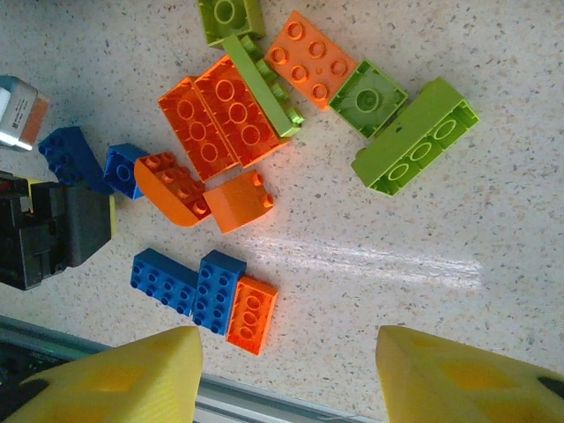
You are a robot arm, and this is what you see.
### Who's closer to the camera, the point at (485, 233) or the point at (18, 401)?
the point at (18, 401)

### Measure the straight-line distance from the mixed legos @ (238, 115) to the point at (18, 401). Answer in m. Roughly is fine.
~0.19m

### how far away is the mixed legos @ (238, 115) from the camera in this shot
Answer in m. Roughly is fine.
~0.22m

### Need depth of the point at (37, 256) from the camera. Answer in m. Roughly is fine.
~0.22m

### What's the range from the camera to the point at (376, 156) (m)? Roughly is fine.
~0.19m

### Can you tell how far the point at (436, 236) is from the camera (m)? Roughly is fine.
~0.22m

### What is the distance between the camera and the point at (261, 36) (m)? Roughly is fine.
~0.21m

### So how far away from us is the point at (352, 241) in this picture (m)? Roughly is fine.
~0.24m

